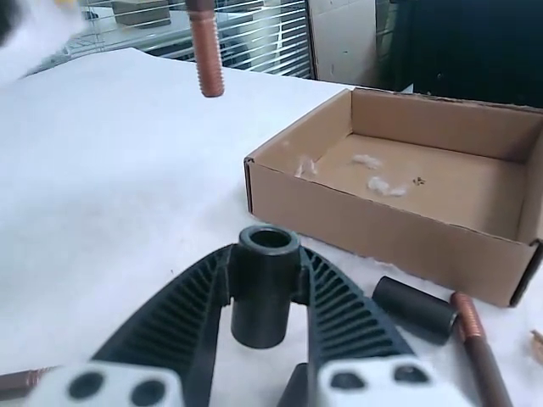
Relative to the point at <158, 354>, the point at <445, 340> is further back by 8.5 cm.
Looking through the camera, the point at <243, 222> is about 25.5 cm away.
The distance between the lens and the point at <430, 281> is 20.1 cm.
